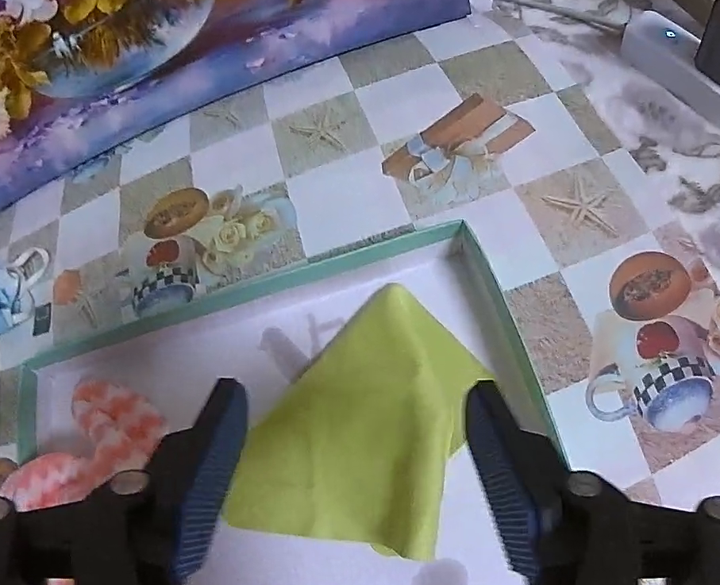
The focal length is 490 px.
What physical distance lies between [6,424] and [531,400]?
0.349 m

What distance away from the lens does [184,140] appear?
355 millimetres

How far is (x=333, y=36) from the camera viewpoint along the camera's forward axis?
0.350 m

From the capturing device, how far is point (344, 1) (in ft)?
1.084

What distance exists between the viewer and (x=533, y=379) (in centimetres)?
20.7

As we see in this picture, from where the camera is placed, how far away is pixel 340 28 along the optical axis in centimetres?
34.5

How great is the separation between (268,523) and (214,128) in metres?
0.284

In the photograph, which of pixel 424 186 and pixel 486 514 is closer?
pixel 486 514

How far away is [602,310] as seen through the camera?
9.44 inches

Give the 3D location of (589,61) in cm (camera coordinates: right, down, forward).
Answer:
(17.7, -17.3, 31.3)

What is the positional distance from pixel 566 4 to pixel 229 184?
1.072 feet

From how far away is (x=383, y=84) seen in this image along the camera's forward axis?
335 millimetres

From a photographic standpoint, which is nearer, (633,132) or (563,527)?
(563,527)

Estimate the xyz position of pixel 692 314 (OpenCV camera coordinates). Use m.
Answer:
(0.185, 0.015, 0.226)

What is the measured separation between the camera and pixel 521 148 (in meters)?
0.292

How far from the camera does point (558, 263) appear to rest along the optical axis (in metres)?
0.256

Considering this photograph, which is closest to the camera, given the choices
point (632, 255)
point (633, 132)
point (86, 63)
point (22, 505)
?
point (22, 505)

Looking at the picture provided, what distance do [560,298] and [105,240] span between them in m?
0.312

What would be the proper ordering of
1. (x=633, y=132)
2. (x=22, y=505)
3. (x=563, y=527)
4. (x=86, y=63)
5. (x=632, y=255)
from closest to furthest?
(x=563, y=527) < (x=22, y=505) < (x=632, y=255) < (x=633, y=132) < (x=86, y=63)

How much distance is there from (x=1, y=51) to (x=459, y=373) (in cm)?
41.6

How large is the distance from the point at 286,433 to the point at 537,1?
0.395 metres

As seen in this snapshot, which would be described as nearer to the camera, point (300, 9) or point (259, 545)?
point (259, 545)

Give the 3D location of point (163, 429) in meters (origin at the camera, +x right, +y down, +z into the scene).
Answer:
(-0.108, 0.077, 0.248)
